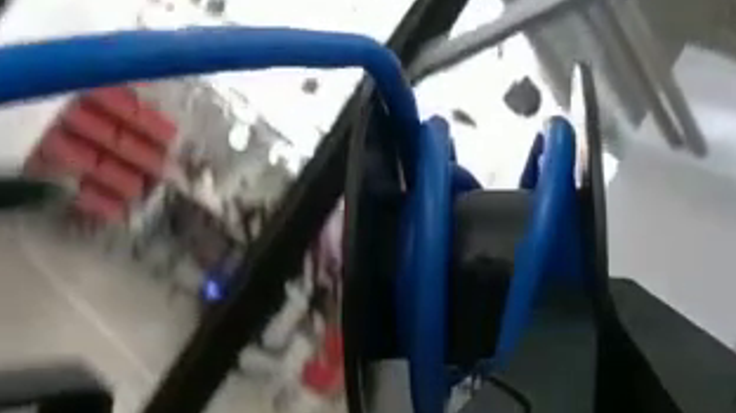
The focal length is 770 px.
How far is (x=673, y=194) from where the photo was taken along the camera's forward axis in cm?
360.7

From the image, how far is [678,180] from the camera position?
3620 millimetres

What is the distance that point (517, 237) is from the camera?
108 millimetres

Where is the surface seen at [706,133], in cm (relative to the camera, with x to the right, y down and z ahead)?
(170.1, -36.6, 361.0)

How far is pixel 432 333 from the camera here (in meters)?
0.109

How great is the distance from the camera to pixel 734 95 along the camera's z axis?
359.3 cm

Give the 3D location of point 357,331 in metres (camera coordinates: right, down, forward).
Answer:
(-0.001, 0.018, 0.110)

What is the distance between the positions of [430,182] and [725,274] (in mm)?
3631

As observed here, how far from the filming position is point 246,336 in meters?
0.640

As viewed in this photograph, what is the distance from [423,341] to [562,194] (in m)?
0.029

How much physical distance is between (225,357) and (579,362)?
58.9 centimetres

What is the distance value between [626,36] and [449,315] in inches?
126.11

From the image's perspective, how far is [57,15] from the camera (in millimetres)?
4850

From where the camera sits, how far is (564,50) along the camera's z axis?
3.727 metres

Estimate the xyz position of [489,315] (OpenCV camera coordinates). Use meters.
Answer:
(0.018, 0.016, 0.110)

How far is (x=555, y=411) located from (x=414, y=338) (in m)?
0.046

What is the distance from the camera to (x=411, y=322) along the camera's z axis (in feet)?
0.362
